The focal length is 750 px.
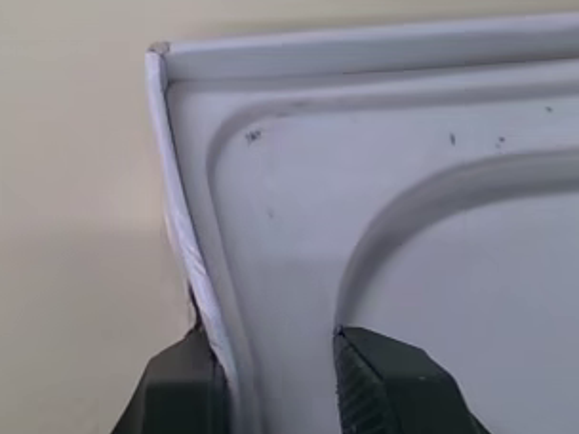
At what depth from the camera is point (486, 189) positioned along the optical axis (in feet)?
0.389

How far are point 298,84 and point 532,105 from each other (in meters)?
0.038

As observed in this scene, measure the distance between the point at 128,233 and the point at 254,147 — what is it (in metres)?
0.022

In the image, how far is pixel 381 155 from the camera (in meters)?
0.116

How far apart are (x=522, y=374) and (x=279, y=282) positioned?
0.121 feet

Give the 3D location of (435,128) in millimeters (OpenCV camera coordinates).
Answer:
(22, -13, 120)

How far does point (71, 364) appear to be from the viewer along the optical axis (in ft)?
0.333

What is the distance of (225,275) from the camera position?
9.9 centimetres

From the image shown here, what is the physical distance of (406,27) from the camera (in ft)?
0.410

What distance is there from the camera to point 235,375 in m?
0.088

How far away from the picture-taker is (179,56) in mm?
118

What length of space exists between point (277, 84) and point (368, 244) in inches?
1.13

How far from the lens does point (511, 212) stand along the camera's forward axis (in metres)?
0.119

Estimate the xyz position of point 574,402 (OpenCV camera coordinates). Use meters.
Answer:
(0.040, 0.026, 0.107)

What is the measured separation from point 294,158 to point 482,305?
0.114 feet

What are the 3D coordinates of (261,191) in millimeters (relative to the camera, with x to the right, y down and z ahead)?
(-4, -4, 110)

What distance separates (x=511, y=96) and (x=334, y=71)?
0.029 meters

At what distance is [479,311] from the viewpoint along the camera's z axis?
0.110 m
